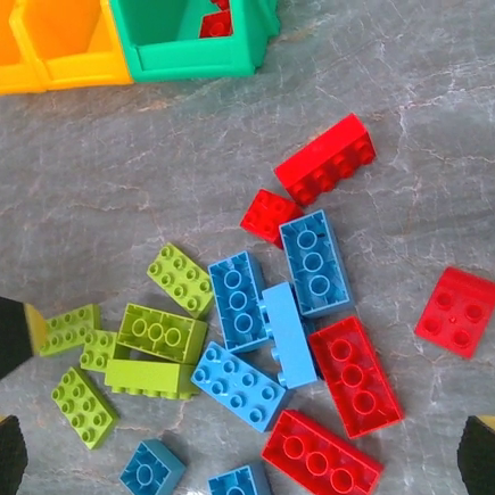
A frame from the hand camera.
Hit the green container located at <164, 48> sideways toward the farthest side edge of the frame. Which way is that, left or right?
(A) right
(B) left
A
If you faced the camera, which of your ears, left or right, would be nearer to the green container located at <164, 48>?
(A) left
(B) right
B
